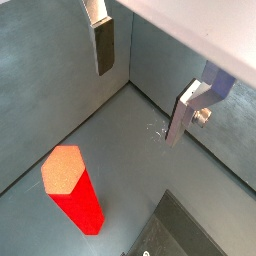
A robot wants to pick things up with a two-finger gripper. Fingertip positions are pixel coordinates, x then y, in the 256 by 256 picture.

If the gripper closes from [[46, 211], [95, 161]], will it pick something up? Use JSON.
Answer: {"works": true}

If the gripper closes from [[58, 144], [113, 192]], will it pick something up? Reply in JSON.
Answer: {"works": true}

